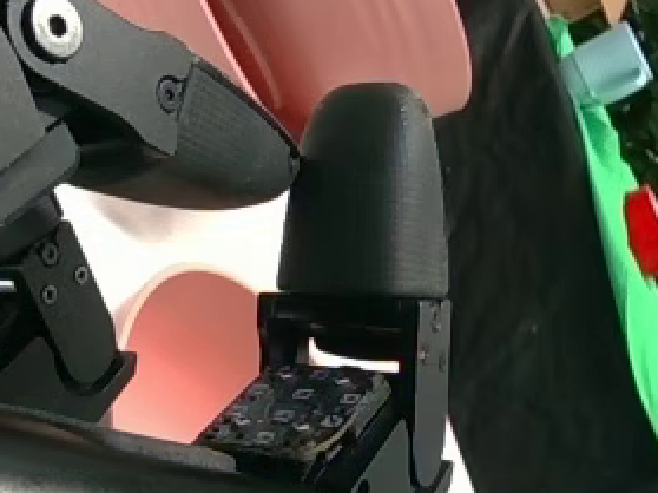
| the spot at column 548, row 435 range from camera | 0.946 m |
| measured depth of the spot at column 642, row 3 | 3.824 m |
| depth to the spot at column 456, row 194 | 1.080 m |
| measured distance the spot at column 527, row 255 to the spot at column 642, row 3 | 3.159 m |
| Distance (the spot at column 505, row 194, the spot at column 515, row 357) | 0.187 m |
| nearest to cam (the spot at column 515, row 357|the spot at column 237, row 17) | the spot at column 237, row 17 |
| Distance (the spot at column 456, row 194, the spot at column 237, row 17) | 0.755 m |
